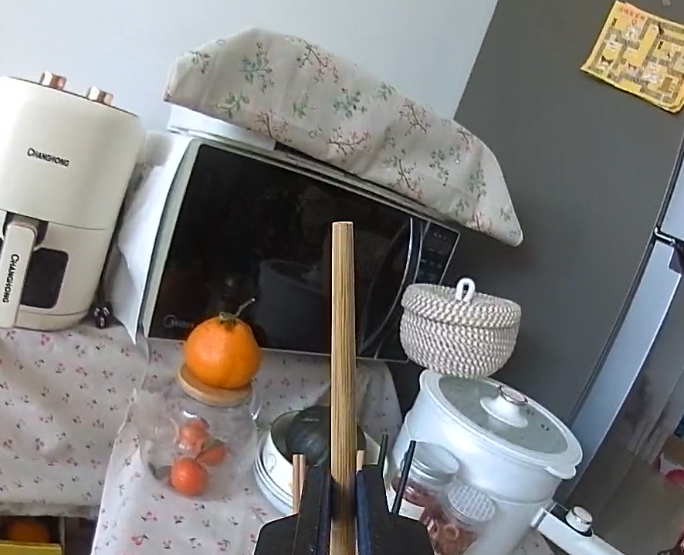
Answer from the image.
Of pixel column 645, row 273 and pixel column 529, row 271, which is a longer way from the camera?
pixel column 529, row 271
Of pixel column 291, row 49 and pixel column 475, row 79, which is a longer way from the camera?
pixel column 475, row 79
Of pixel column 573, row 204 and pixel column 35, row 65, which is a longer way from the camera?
pixel column 573, row 204
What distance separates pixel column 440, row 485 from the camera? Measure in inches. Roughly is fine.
It's 17 inches away.
